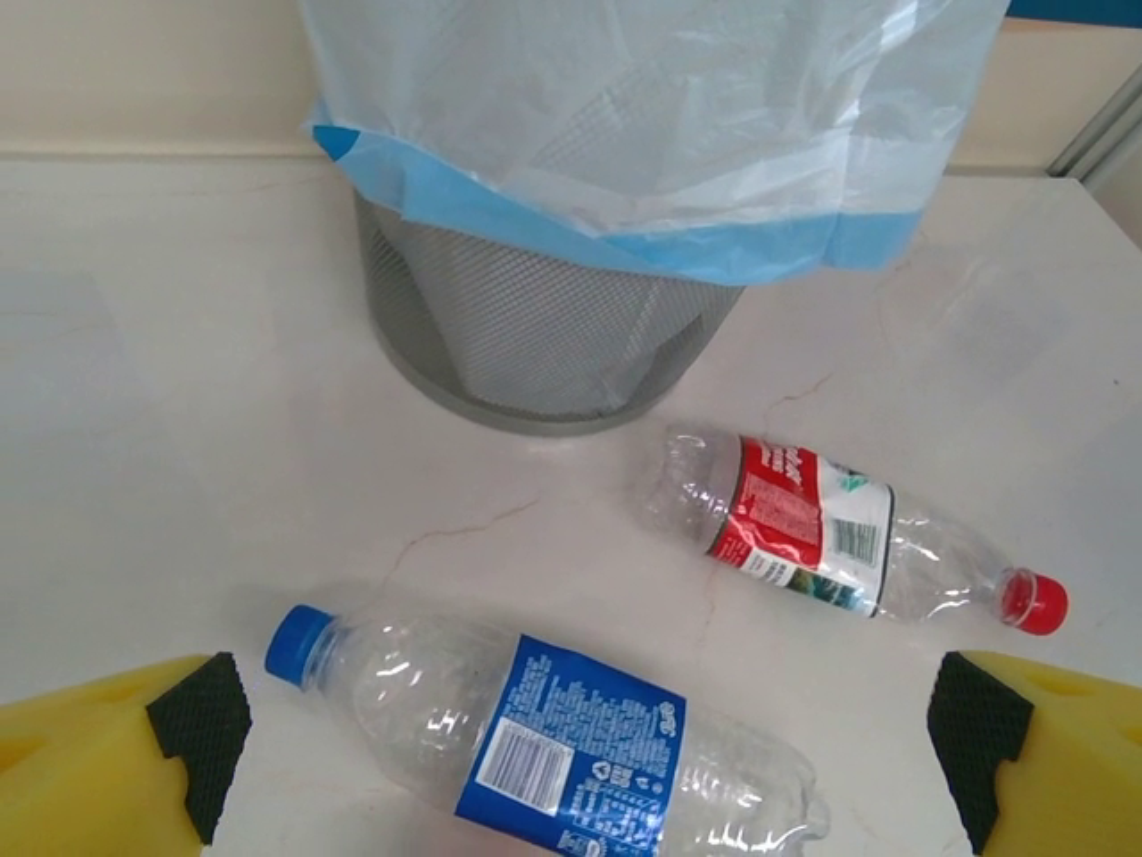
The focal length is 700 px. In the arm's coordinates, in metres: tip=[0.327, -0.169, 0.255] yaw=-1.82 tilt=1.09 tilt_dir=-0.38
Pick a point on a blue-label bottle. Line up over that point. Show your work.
Blue-label bottle: pixel (571, 732)
Spot straight below the gripper: (451, 852)
Error right in the picture ≈ 0.040 m
Error up in the picture ≈ 0.038 m
Picture right, in the arm's axes = (cos(yaw), sin(yaw)) = (cos(-1.82), sin(-1.82)) = (-0.247, -0.969)
Picture up, in the arm's axes = (-sin(yaw), cos(yaw)) = (0.969, -0.247)
Move = error right × picture right + error up × picture up = 0.040 × (-0.247, -0.969) + 0.038 × (0.969, -0.247) = (0.027, -0.048) m
Target = tip + move = (0.327, -0.169) + (0.027, -0.048) = (0.354, -0.217) m
Distance to move = √(0.027² + (-0.048)²) = 0.055 m
Lined up before moving (within 0.02 m)? 0.055 ≥ 0.02, so no
